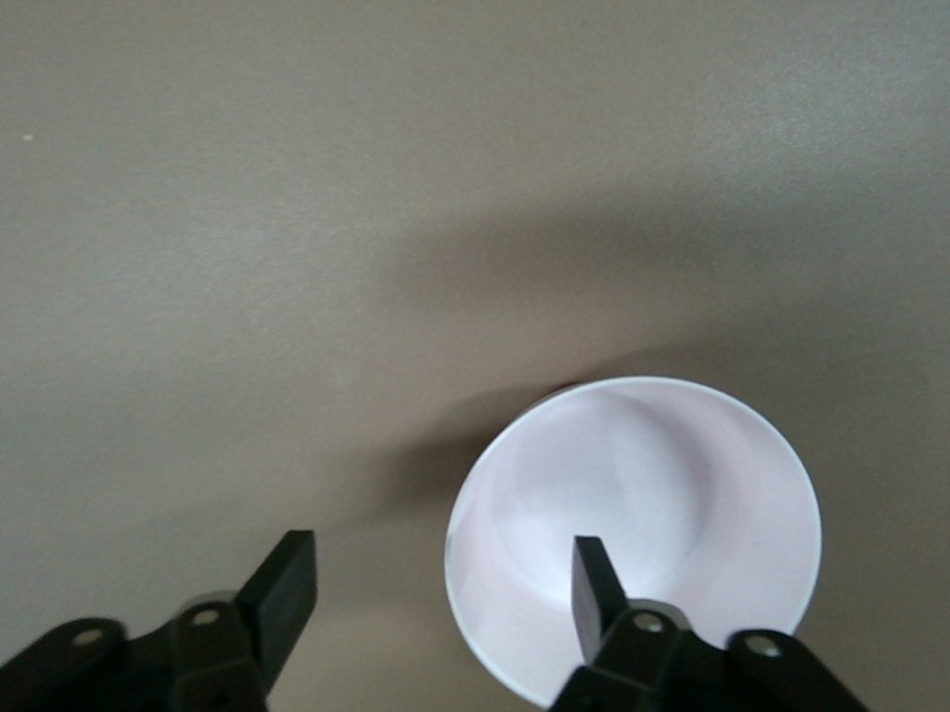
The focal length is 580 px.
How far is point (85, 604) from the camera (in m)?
0.226
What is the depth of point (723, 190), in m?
0.204
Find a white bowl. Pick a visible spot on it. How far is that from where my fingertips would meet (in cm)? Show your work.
Where the fingertips would meet: pixel (443, 579), depth: about 16.4 cm
White bowl: pixel (664, 467), depth: about 21.6 cm
Ahead = object depth - fingertip depth = 21.6 - 16.4 = 5.2 cm
Right of the fingertips: about 8.0 cm
Down from the fingertips: about -2.2 cm
Distance = sqrt(ahead^2 + right^2 + down^2) = sqrt(5.2^2 + 8.0^2 + (-2.2)^2) = 9.8 cm
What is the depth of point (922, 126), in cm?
20.2
